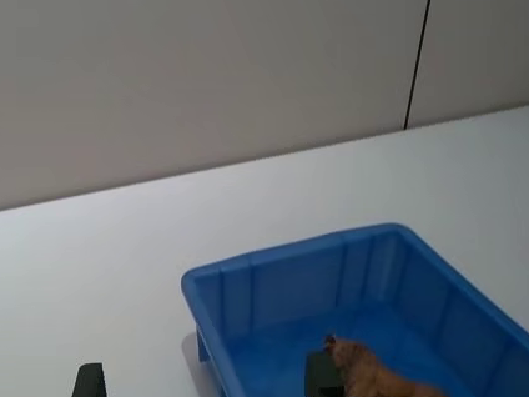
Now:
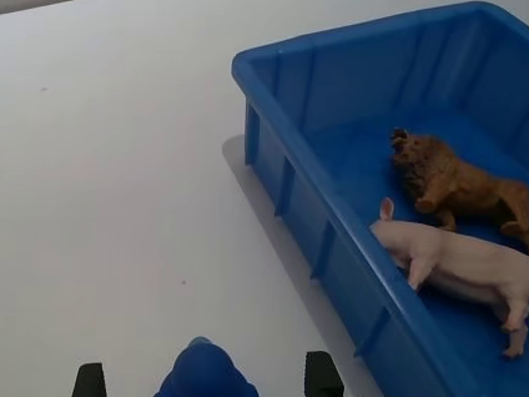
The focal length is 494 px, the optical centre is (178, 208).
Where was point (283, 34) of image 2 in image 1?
[246, 232]
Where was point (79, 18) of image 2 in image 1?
[73, 214]
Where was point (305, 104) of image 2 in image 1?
[250, 308]
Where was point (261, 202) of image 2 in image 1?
out of view
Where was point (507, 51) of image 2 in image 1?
[418, 266]
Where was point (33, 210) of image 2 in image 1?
out of view
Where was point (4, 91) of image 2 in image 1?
[0, 283]
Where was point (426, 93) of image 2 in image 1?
[362, 293]
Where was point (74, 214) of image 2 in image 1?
out of view
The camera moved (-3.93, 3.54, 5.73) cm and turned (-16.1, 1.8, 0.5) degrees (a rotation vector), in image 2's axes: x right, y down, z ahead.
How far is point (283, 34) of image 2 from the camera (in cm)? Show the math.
Match in image 1: (246, 232)
Lens distortion: small
Corrected for the turn = (246, 232) rotated by (16.1, -1.8, -0.5) degrees = (231, 91)
Parallax in y = 91 - 34 = 57 px
Pixels from centre = 91 - 208 = -117 px
Depth = (focal length · move down - pixels from centre · move ahead) / parallax = (494 · 3.54 - (-117) · 5.73) / 57 = (1748.76 - (-670.41)) / 57 = 2419.17 / 57 = 42.4 cm
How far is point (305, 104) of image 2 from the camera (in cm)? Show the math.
Match in image 1: (250, 308)
Lens distortion: small
Corrected for the turn = (250, 308) rotated by (16.1, -1.8, -0.5) degrees = (233, 167)
Parallax in x = 233 - 305 = -72 px
Pixels from centre = 233 - 178 = 55 px
Depth = (focal length · move right - pixels from centre · move ahead) / parallax = (494 · (-3.93) - 55 · 5.73) / (-72) = (-1941.42 - 315.15) / (-72) = -2256.57 / (-72) = 31.3 cm
